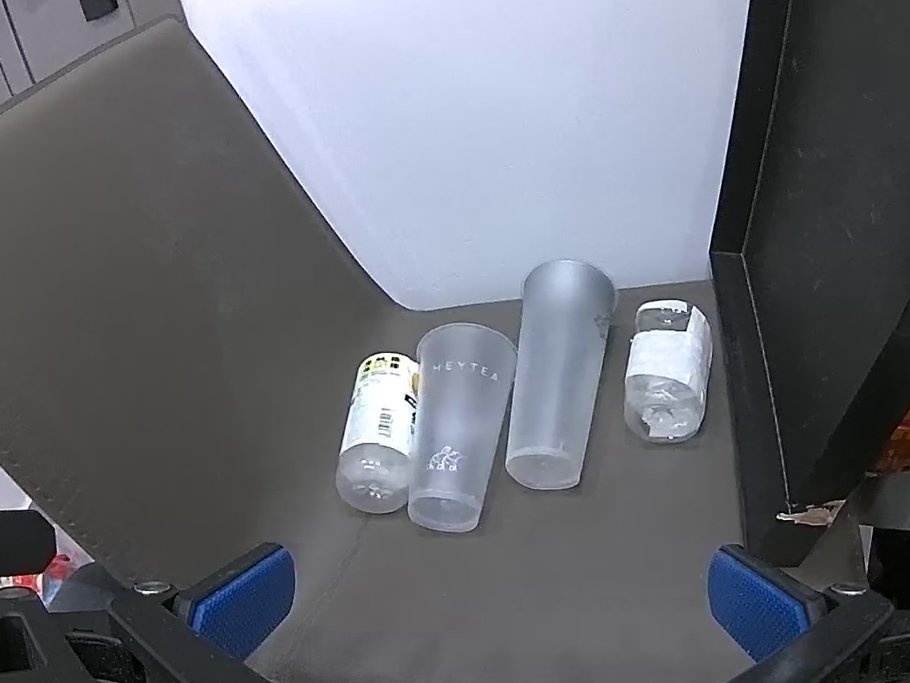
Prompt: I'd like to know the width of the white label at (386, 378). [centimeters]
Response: approximately 5.5 cm

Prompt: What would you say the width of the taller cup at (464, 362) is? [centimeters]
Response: approximately 6.5 cm

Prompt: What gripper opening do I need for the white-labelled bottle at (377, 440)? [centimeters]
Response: approximately 5.4 cm

